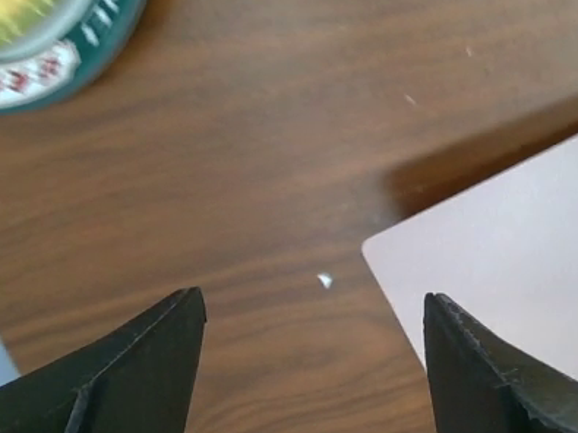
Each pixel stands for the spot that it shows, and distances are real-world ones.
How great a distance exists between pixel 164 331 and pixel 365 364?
233mm

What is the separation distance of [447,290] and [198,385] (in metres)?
0.17

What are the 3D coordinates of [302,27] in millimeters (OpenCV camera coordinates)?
(7, -92, 276)

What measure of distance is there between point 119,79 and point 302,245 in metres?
0.13

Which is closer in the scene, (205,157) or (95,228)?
(205,157)

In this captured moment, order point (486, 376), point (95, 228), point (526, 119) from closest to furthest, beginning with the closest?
point (486, 376) < point (526, 119) < point (95, 228)

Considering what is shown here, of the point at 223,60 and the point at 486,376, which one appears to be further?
the point at 223,60

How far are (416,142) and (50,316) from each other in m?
0.25

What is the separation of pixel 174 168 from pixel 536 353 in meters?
0.22

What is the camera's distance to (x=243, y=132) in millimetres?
302

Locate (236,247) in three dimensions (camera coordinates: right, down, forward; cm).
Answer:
(-2.9, 1.8, 32.6)

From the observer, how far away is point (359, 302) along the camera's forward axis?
1.046 feet

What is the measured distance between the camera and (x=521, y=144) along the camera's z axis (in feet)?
0.88

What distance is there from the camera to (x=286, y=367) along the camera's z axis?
0.34m

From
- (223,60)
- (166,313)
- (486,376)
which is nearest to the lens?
(486,376)

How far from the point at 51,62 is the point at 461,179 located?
0.21m

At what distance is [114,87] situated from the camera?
31.0 centimetres

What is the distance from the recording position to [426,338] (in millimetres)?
142

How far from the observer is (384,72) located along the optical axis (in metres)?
0.27

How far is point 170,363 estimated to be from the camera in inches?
4.80

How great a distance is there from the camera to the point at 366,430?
1.138 ft

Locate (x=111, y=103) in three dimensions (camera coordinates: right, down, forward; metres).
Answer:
(-0.094, -0.061, 0.314)
